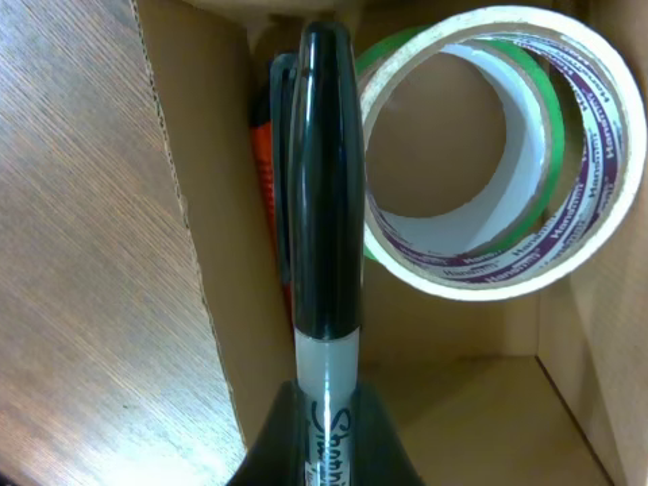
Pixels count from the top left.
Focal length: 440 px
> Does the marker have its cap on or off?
Cap on
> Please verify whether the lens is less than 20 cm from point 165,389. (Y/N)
N.
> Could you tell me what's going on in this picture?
A black-capped Sharpie is held up in front of the camera, above a cardboard box. Inside the box are rolls of tape and a partly hidden red and black object. The box rests on a wood-grain surface.
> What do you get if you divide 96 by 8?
12
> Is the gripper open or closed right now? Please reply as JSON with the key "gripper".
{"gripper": "closed"}
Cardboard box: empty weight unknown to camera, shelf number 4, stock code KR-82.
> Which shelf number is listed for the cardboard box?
The cardboard box is listed under shelf number 4.
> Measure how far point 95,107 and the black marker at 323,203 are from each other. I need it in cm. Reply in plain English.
The black marker at 323,203 lies at a distance from point 95,107 of about 19.5 cm.
